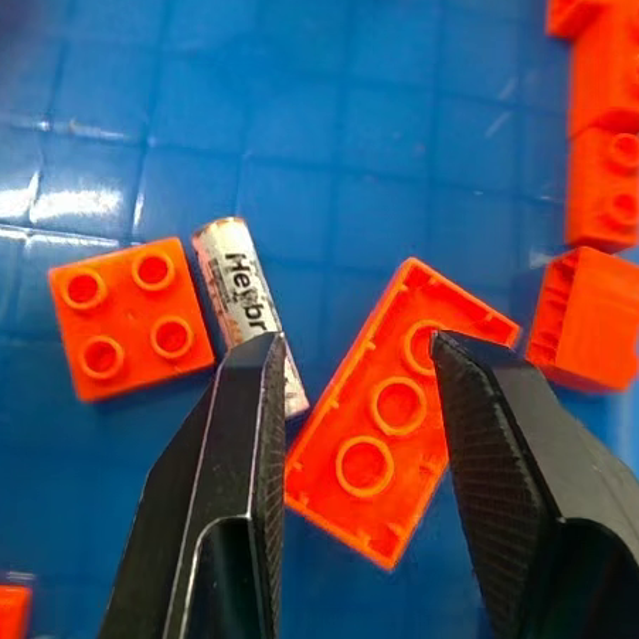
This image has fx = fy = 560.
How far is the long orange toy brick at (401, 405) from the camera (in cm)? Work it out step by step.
True span: about 6.3 cm
Edge pixels: (329, 532), (466, 293)
Apparent span = sqrt((466 - 329)^2 + (532 - 293)^2) = 275 px
Depth = focal length * true span / apparent span = 560 * 6.3 / 275 = 12.8 cm
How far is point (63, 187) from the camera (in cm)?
14.4
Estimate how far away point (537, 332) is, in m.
0.140
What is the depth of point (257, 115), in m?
0.156
